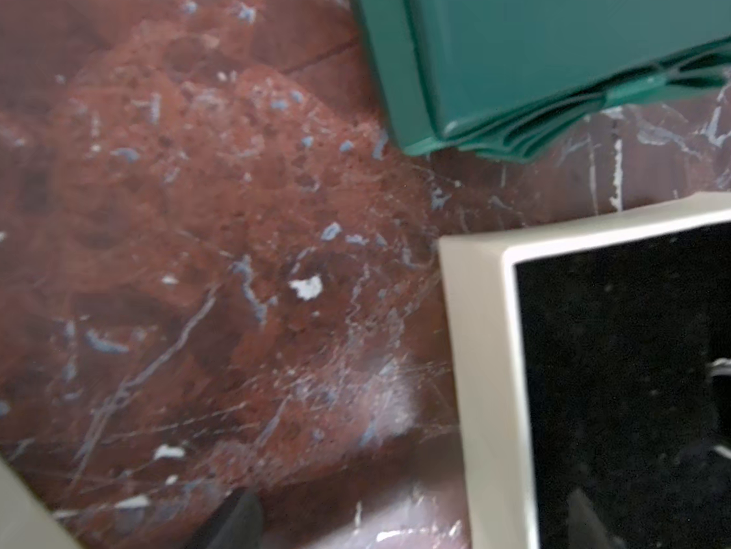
**Question:** where's the green Jewelry box near [548, 2] from the tool tip, lateral vertical and depth
No need to be exact. Reply in plain English.
**Answer:** 2 cm to the right, 9 cm up and 2 cm forward to reach the green Jewelry box near [548, 2].

